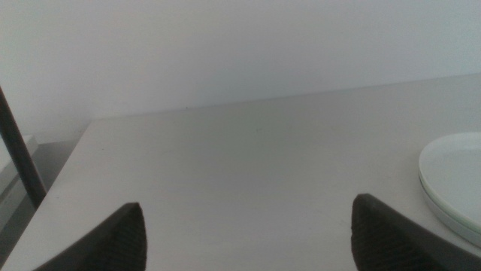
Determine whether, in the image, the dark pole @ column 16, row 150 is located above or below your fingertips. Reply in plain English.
The dark pole @ column 16, row 150 appears above the fingertips in the image.
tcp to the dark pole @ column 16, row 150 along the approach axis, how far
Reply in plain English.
261 mm.
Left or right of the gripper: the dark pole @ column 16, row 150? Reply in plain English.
Confirmed: left.
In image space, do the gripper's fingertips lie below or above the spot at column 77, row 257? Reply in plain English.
The gripper's fingertips appear above the spot at column 77, row 257 in the shot.
